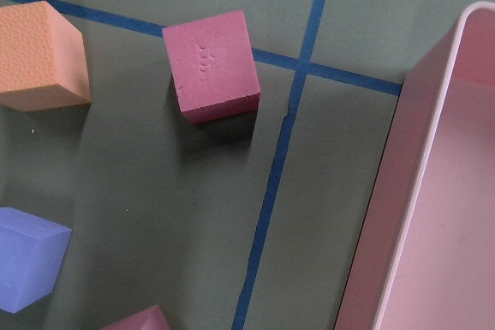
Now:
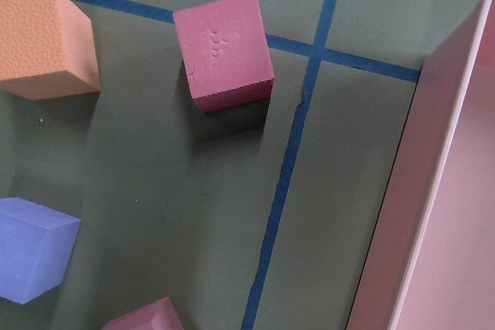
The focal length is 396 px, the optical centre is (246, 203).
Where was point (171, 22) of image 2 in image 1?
[161, 37]
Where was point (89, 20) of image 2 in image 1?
[81, 34]
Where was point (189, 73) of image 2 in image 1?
[178, 87]
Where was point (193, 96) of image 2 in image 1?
[182, 109]
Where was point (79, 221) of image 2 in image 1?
[70, 230]
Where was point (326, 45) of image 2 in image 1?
[312, 60]
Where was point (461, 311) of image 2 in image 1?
[443, 316]
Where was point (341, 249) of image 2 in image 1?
[327, 257]
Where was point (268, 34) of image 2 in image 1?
[255, 49]
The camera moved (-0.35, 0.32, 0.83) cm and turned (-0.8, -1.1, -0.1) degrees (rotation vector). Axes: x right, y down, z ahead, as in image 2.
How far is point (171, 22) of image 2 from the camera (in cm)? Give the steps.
In image 1: (161, 37)
Lens distortion: small
Corrected for the turn = (161, 37) rotated by (0.8, 1.1, 0.1) degrees = (169, 31)
Parallax in y = 31 - 22 = 9 px, too small to triangulate
Depth ≈ 33.1 cm
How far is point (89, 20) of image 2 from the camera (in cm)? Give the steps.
In image 1: (81, 34)
Lens distortion: small
Corrected for the turn = (81, 34) rotated by (0.8, 1.1, 0.1) degrees = (89, 28)
Parallax in y = 28 - 20 = 8 px, too small to triangulate
Depth ≈ 32.8 cm
